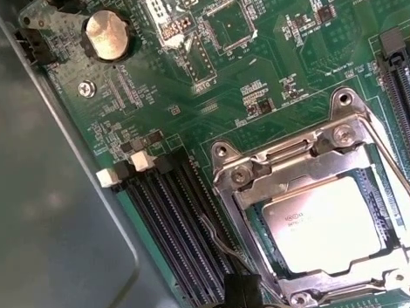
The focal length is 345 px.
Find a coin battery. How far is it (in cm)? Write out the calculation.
Location: (107, 35)
Edge pixels: (97, 11), (121, 58)
Size in the image = sqrt((121 - 97)^2 + (58 - 11)^2) = 53 px
Real size ≈ 2.1 cm
Depth = focal length * real size / size in the image = 345 * 2.1 / 53 = 13.7 cm
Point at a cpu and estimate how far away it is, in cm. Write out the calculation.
Location: (326, 228)
Edge pixels: (279, 249), (368, 208)
Size in the image = sqrt((368 - 279)^2 + (249 - 208)^2) = 98 px
Real size ≈ 4.2 cm
Depth = focal length * real size / size in the image = 345 * 4.2 / 98 = 14.8 cm
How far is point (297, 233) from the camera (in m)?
0.153
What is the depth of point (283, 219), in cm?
15.3
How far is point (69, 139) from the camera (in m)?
0.167
